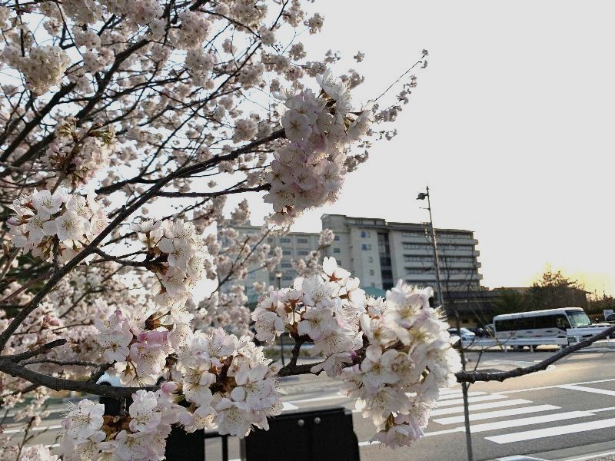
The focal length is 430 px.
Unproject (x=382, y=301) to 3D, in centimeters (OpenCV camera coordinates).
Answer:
(24, 23, 139)

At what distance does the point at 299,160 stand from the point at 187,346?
2.67ft

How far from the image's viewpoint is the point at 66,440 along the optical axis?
51.6 inches

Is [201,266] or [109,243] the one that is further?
[109,243]

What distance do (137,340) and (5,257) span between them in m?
1.21

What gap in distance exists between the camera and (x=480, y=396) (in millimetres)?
11547

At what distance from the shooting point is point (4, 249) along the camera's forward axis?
2.21 m

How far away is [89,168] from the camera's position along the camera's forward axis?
92.4 inches

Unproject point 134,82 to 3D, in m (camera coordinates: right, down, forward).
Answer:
(-2.26, -1.94, 5.59)

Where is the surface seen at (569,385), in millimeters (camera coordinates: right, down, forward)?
(7356, 4353, 12008)

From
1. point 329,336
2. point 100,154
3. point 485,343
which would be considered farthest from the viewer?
point 485,343

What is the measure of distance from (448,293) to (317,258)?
800 centimetres

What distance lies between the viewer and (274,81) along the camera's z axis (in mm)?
5965

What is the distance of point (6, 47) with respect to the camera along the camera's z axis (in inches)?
125

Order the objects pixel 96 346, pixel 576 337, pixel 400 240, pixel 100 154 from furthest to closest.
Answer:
1. pixel 400 240
2. pixel 576 337
3. pixel 96 346
4. pixel 100 154

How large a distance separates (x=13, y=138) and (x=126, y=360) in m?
4.30

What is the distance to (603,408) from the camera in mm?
9070

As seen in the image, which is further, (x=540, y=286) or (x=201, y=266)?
(x=540, y=286)

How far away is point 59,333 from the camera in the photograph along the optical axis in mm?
4000

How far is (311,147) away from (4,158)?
353cm

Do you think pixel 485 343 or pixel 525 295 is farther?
pixel 525 295

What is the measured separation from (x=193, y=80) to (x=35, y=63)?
6.78 feet

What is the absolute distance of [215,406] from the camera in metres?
1.18
